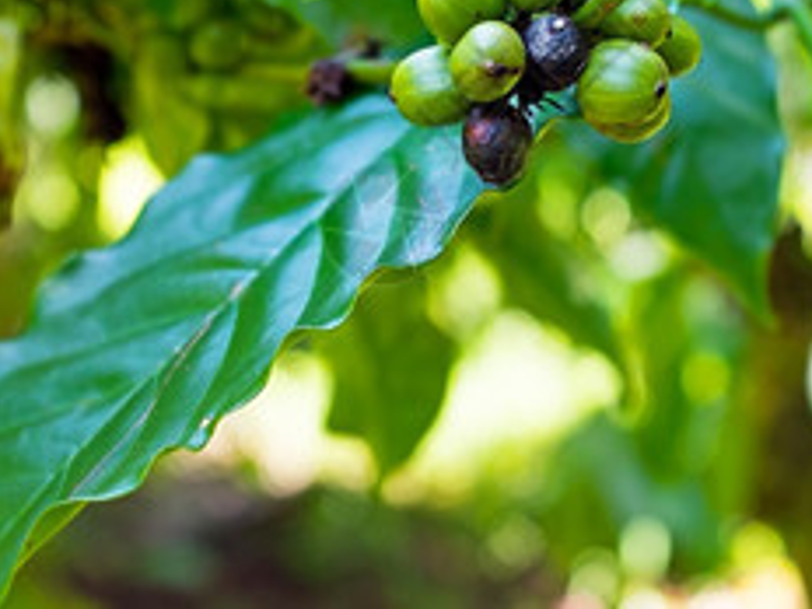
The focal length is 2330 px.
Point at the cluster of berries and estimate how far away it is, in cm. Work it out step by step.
Position in the image: (540, 40)
Edges: (393, 78), (666, 5)
Span in pixels = √((666 − 393)² + (78 − 5)²) = 283 px
True span ≈ 3.9 cm
Distance from the camera = focal length × true span ÷ span in pixels = 2330 × 3.9 ÷ 283 = 32.1 cm
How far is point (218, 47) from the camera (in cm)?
44.6
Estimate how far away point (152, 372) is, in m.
0.34
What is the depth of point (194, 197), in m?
0.39
